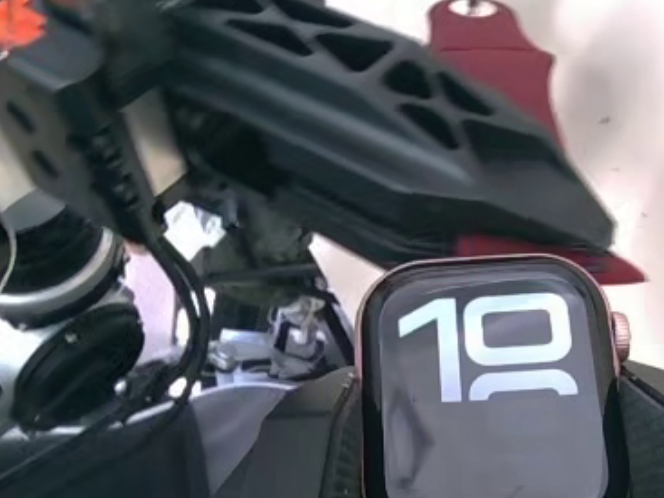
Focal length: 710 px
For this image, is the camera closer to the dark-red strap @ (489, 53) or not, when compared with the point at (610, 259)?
nope
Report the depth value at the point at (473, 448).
3.6 inches
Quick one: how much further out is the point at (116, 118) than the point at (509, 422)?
1.1 inches
